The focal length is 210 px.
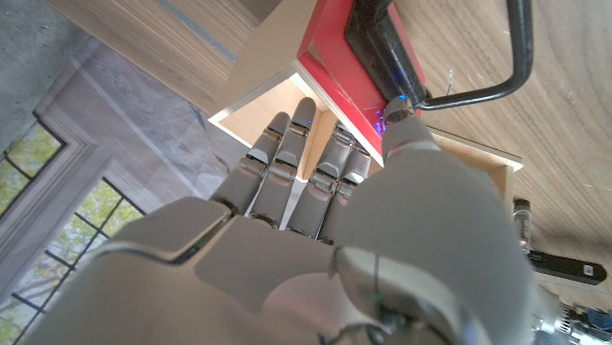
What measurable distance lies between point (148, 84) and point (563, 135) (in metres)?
0.705

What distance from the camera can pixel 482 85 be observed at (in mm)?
218

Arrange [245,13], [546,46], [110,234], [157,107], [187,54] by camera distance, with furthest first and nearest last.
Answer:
[157,107] → [110,234] → [187,54] → [245,13] → [546,46]

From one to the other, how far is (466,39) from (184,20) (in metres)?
0.353

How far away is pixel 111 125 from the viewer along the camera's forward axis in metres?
0.458

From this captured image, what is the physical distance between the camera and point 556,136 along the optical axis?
0.747 feet

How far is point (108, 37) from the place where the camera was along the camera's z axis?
0.442 metres

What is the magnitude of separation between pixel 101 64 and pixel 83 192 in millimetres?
252

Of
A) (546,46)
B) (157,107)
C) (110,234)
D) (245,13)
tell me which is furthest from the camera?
(157,107)

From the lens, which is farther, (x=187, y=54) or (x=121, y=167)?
(x=121, y=167)

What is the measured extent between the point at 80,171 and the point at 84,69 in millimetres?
198

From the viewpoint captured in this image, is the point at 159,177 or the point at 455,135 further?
the point at 159,177

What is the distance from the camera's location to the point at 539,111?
21.5 centimetres

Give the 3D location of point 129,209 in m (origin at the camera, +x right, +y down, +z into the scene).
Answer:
(-0.367, 0.073, 0.448)

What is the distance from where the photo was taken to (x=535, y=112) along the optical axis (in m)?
0.218

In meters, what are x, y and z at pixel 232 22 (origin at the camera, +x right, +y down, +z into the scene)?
(-0.094, -0.179, 0.285)

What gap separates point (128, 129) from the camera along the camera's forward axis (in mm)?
468

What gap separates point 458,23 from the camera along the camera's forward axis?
0.611 feet

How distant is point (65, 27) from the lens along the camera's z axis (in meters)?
0.499

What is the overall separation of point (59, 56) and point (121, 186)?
29.6 centimetres

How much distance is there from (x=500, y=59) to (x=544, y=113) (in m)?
0.080

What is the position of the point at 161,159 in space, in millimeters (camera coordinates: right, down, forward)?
(-322, -27, 484)

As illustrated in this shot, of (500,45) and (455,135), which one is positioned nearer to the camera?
(500,45)
